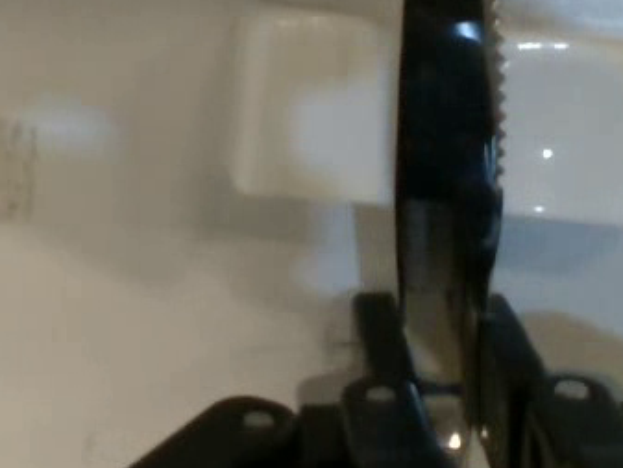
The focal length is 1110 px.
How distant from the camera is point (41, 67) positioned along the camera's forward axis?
19.7 cm

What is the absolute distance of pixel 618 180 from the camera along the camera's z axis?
19.0 centimetres

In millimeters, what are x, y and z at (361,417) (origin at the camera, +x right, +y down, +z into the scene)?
(6, 21, 132)

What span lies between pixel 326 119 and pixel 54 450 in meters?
0.09

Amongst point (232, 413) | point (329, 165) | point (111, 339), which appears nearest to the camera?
point (232, 413)

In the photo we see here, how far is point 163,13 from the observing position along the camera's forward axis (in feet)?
0.64

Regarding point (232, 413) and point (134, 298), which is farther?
point (134, 298)

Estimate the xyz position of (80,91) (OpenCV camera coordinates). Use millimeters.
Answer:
(-42, -26, 198)

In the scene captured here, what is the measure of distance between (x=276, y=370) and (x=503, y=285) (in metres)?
0.04

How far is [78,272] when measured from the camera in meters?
0.21

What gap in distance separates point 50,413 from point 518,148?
10.1 cm

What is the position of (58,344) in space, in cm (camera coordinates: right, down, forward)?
(-4.8, 2.1, 21.1)

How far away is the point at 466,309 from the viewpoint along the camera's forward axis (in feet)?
0.57

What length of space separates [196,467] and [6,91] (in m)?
0.10

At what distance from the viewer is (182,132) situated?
201 millimetres

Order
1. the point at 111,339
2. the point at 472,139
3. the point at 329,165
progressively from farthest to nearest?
the point at 111,339, the point at 329,165, the point at 472,139

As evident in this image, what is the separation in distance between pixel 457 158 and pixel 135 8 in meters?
0.07

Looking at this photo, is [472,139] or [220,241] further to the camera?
[220,241]

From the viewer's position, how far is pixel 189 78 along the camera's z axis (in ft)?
0.65

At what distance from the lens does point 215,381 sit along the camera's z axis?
8.43 inches

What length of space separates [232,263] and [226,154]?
0.02 metres

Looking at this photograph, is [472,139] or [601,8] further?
[601,8]

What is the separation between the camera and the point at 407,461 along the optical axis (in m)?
0.12
